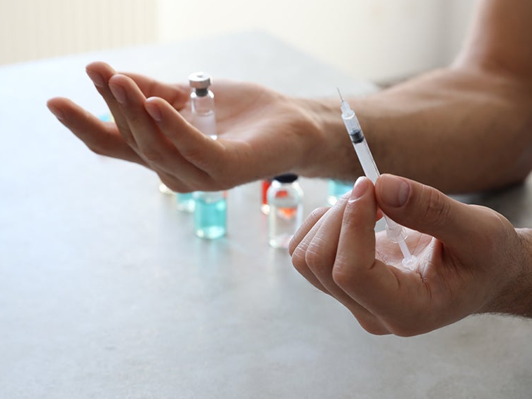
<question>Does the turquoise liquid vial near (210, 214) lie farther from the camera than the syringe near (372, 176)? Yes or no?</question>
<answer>yes</answer>
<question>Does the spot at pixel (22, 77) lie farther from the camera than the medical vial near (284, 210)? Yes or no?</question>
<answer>yes</answer>
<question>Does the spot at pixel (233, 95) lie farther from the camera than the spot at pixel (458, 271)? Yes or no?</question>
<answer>yes</answer>
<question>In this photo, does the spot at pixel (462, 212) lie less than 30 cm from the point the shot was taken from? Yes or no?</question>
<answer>no</answer>
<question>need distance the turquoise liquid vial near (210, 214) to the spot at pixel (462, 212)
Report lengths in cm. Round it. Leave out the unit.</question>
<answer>27</answer>
